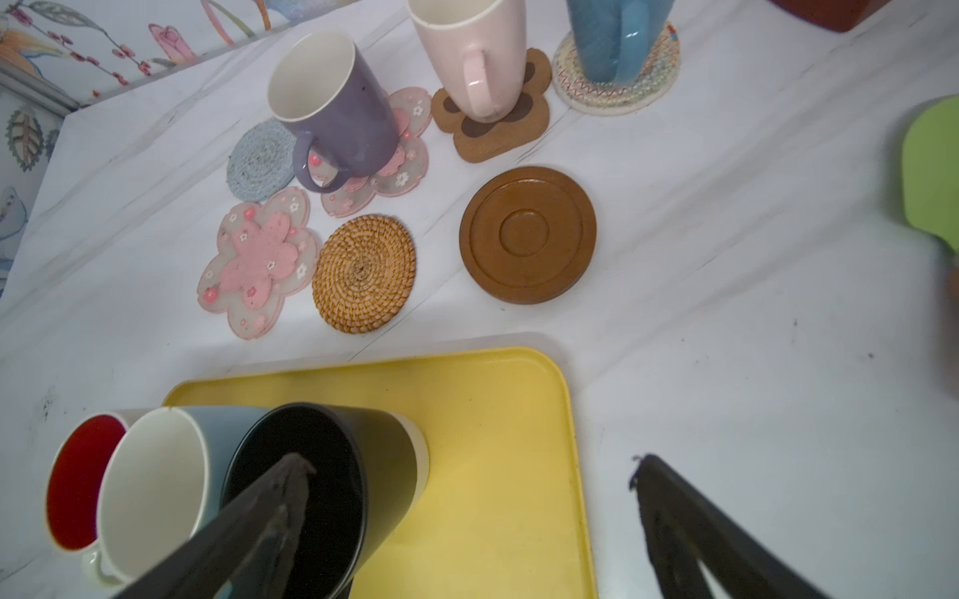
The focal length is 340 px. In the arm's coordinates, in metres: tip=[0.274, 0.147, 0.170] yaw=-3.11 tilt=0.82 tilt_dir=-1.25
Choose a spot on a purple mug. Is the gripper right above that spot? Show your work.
Purple mug: at (361, 130)
Where the gripper would land: (528, 428)
Gap right in the image ~ -0.124 m
Gap up in the image ~ 0.226 m
Image right, in the arm's axes = (cos(yaw), sin(yaw)) = (cos(-3.11), sin(-3.11)) = (-1.000, -0.032)
Image up, in the arm's axes = (-sin(yaw), cos(yaw)) = (0.032, -1.000)
Move = gap right * image right + gap up * image up = -0.124 * (-1.000, -0.032) + 0.226 * (0.032, -1.000) = (0.131, -0.222) m
New position = tip + move = (0.274, 0.147) + (0.131, -0.222) = (0.405, -0.075) m
Distance to move = sqrt(0.131**2 + (-0.222)**2) = 0.258 m
Lined up (within 0.02 m)? 0.258 >= 0.02, so no
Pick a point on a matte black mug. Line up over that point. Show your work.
Matte black mug: at (364, 448)
Where the gripper would land: (528, 428)
Gap right in the image ~ -0.070 m
Gap up in the image ~ -0.003 m
Image right, in the arm's axes = (cos(yaw), sin(yaw)) = (cos(-3.11), sin(-3.11)) = (-1.000, -0.032)
Image up, in the arm's axes = (-sin(yaw), cos(yaw)) = (0.032, -1.000)
Move = gap right * image right + gap up * image up = -0.070 * (-1.000, -0.032) + (-0.003) * (0.032, -1.000) = (0.070, 0.005) m
New position = tip + move = (0.274, 0.147) + (0.070, 0.005) = (0.344, 0.152) m
Distance to move = sqrt(0.070**2 + 0.005**2) = 0.070 m
Lined up before the move (within 0.02 m)? 0.070 >= 0.02, so no
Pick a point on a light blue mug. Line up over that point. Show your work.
Light blue mug: at (601, 32)
Where the gripper would land: (528, 428)
Gap right in the image ~ 0.073 m
Gap up in the image ~ 0.247 m
Image right, in the arm's axes = (cos(yaw), sin(yaw)) = (cos(-3.11), sin(-3.11)) = (-1.000, -0.032)
Image up, in the arm's axes = (-sin(yaw), cos(yaw)) = (0.032, -1.000)
Move = gap right * image right + gap up * image up = 0.073 * (-1.000, -0.032) + 0.247 * (0.032, -1.000) = (-0.065, -0.249) m
New position = tip + move = (0.274, 0.147) + (-0.065, -0.249) = (0.209, -0.102) m
Distance to move = sqrt((-0.065)**2 + (-0.249)**2) = 0.257 m
Lined up before the move (within 0.02 m)? 0.257 >= 0.02, so no
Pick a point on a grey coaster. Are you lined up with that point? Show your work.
Grey coaster: at (261, 158)
Where the gripper would land: (528, 428)
Gap right in the image ~ -0.291 m
Gap up in the image ~ 0.267 m
Image right, in the arm's axes = (cos(yaw), sin(yaw)) = (cos(-3.11), sin(-3.11)) = (-1.000, -0.032)
Image up, in the arm's axes = (-sin(yaw), cos(yaw)) = (0.032, -1.000)
Move = gap right * image right + gap up * image up = -0.291 * (-1.000, -0.032) + 0.267 * (0.032, -1.000) = (0.300, -0.258) m
New position = tip + move = (0.274, 0.147) + (0.300, -0.258) = (0.574, -0.111) m
Distance to move = sqrt(0.300**2 + (-0.258)**2) = 0.396 m
Lined up (within 0.02 m)? 0.396 >= 0.02, so no
